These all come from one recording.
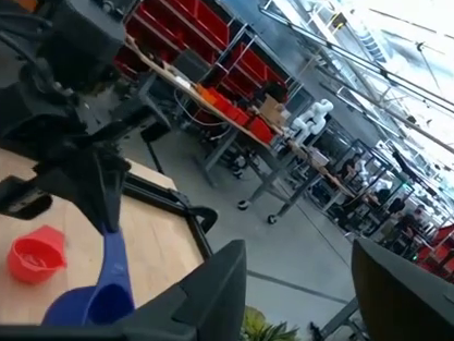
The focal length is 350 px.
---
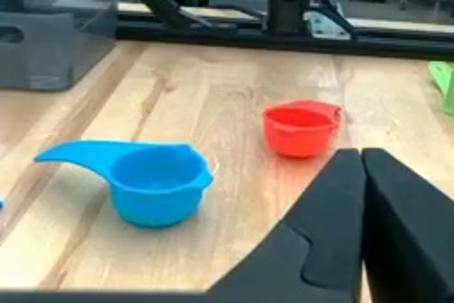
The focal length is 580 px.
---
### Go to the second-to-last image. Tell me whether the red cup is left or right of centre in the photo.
left

